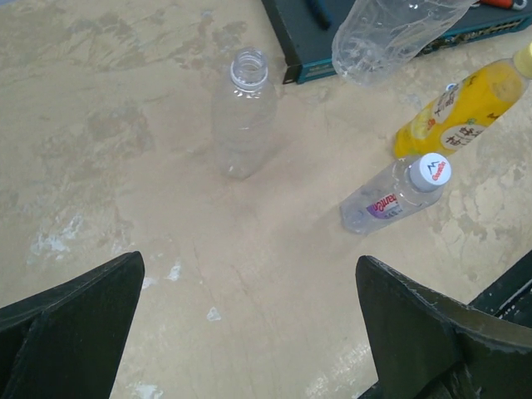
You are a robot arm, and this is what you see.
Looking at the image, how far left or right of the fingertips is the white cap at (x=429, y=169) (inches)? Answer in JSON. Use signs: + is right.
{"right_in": 6.0}
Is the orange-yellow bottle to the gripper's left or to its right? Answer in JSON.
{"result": "right"}
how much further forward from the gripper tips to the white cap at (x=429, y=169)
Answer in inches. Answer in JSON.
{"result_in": 6.0}
